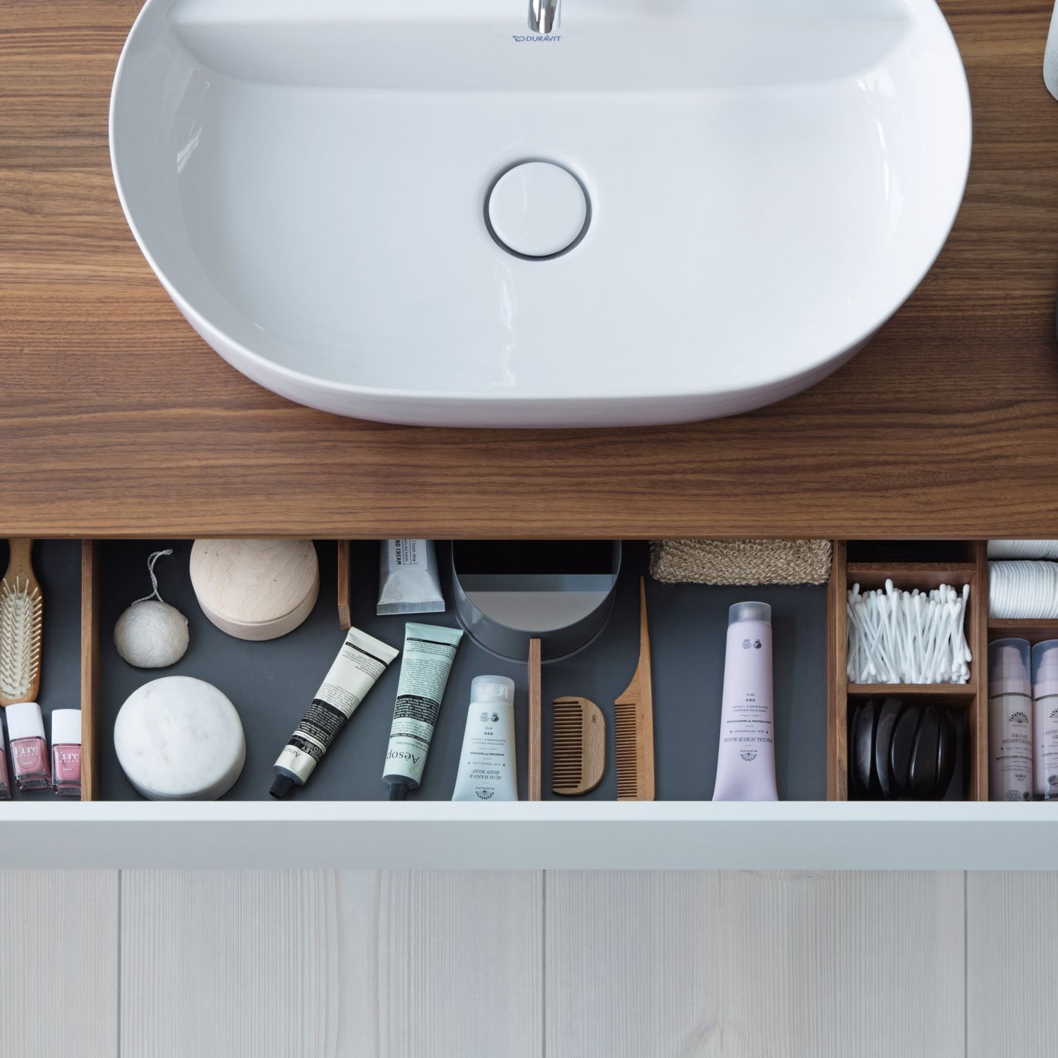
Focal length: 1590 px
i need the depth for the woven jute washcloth Around 1.28 m.
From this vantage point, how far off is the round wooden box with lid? Around 1.26 m.
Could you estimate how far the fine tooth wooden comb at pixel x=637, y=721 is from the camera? Around 1.29 m.
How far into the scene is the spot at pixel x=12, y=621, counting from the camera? Around 1.27 m.
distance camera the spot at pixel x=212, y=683 Around 1.30 m.
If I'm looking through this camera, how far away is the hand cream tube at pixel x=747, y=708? Around 1.27 m.
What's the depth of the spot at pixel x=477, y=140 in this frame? Around 1.12 m.
